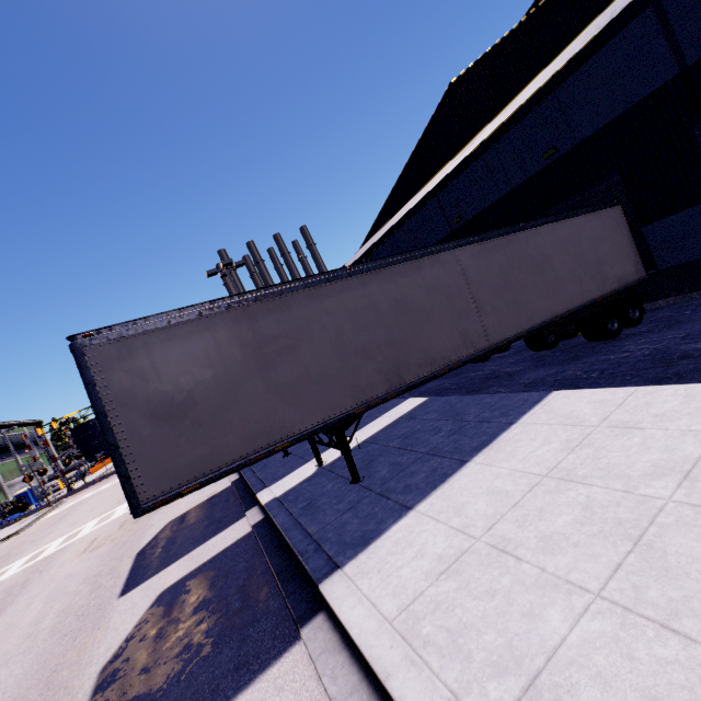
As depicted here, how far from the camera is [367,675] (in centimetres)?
311

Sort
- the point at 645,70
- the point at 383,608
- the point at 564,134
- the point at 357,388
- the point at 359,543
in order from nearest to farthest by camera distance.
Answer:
the point at 383,608 → the point at 359,543 → the point at 357,388 → the point at 645,70 → the point at 564,134

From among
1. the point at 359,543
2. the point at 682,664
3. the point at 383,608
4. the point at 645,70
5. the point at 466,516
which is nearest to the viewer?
the point at 682,664

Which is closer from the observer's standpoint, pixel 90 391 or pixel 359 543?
pixel 359 543

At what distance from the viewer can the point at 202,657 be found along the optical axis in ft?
14.4

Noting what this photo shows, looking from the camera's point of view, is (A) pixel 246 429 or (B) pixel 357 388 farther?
(B) pixel 357 388

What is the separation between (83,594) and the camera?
8383mm

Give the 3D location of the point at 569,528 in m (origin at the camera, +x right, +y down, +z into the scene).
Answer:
(2.12, 1.73, 3.40)

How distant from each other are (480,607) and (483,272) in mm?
7332

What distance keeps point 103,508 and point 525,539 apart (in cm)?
2371

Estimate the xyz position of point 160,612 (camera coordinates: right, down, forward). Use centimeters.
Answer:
(-321, 444, 593)

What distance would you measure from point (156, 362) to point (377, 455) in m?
4.72

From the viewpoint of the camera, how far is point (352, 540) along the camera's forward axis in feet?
16.1

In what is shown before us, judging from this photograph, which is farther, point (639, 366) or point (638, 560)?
point (639, 366)

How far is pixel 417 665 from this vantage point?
2756mm

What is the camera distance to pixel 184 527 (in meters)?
9.82

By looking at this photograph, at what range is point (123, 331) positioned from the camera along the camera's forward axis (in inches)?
213

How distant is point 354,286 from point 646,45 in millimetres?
11161

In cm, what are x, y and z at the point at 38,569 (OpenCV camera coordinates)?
(-1149, 806, 1292)

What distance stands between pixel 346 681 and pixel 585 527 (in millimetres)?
2613

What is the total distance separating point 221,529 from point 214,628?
371cm

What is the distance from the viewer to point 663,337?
29.1 feet

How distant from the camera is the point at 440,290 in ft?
26.4
